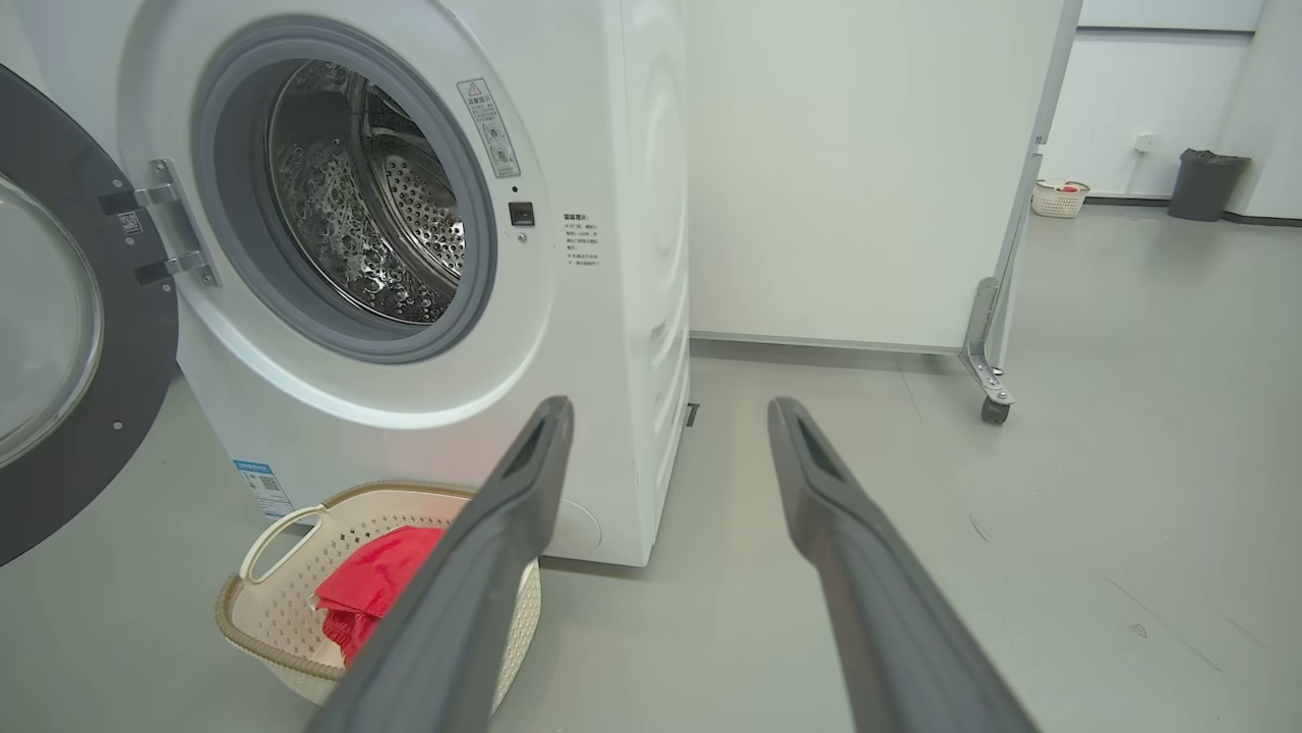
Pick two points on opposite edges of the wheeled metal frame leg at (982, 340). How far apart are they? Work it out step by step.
Actual span: about 26.3 cm
Edges: (976, 290), (993, 423)
Apparent span = sqrt((993 - 976)^2 + (423 - 290)^2) = 134 px
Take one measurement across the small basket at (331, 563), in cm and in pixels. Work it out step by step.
Actual span: about 22.4 cm
Edges: (262, 660), (390, 482)
Apparent span = sqrt((390 - 262)^2 + (660 - 482)^2) = 219 px
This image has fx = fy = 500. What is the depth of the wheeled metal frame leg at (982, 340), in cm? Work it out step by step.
Depth = focal length * actual span / apparent span = 500 * 26.3 / 134 = 98.1 cm
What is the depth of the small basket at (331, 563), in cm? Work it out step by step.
Depth = focal length * actual span / apparent span = 500 * 22.4 / 219 = 51.1 cm
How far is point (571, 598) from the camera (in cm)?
62.7
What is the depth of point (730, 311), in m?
1.077
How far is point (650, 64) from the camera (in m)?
0.495
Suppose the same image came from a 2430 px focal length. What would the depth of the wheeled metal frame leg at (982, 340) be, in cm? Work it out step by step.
Depth = focal length * actual span / apparent span = 2430 * 26.3 / 134 = 476.9 cm
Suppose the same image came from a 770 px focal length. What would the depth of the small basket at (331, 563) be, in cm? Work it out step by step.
Depth = focal length * actual span / apparent span = 770 * 22.4 / 219 = 78.8 cm
